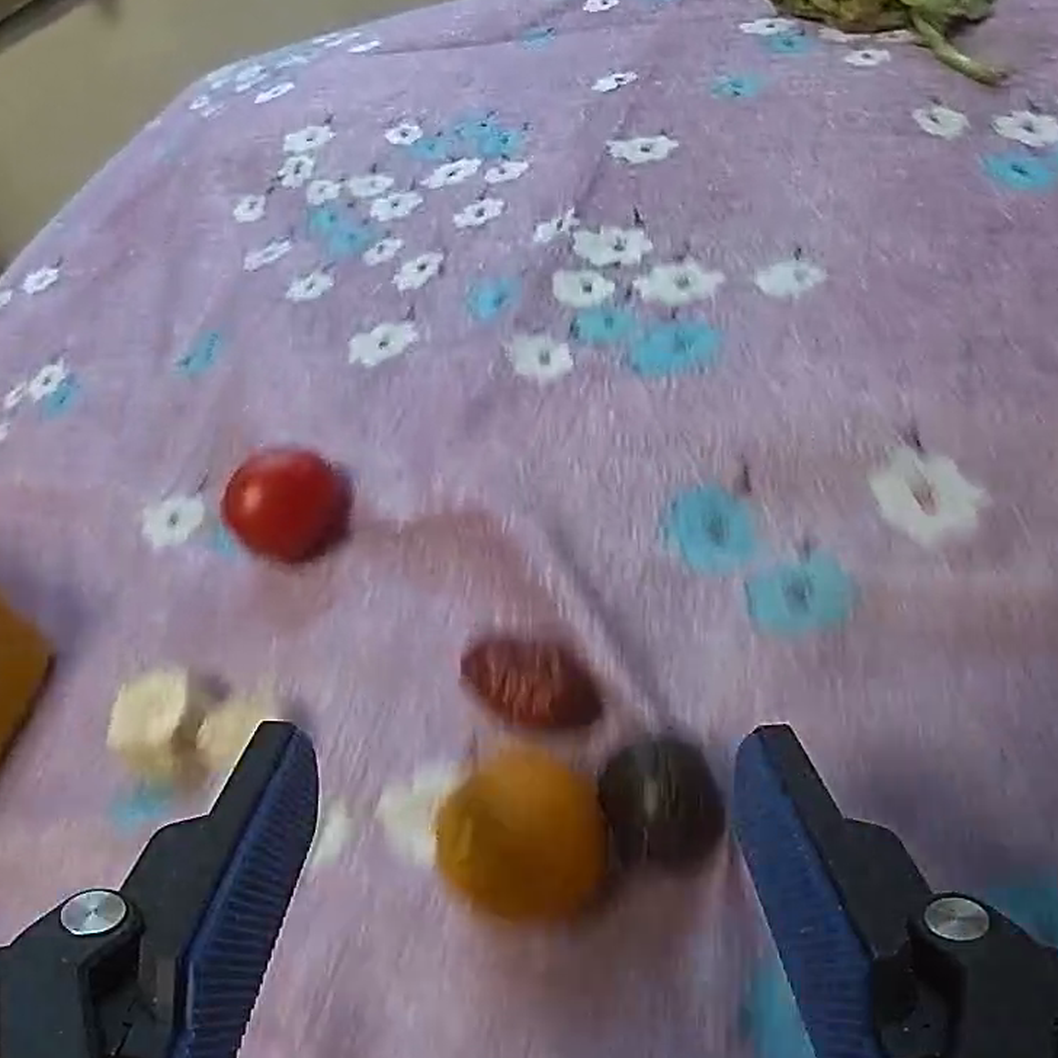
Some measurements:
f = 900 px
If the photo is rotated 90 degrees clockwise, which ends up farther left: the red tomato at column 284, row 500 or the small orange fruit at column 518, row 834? The small orange fruit
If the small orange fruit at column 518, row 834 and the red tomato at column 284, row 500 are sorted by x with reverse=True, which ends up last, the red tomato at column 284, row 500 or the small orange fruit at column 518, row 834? The red tomato
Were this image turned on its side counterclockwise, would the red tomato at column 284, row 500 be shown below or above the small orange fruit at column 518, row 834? Below
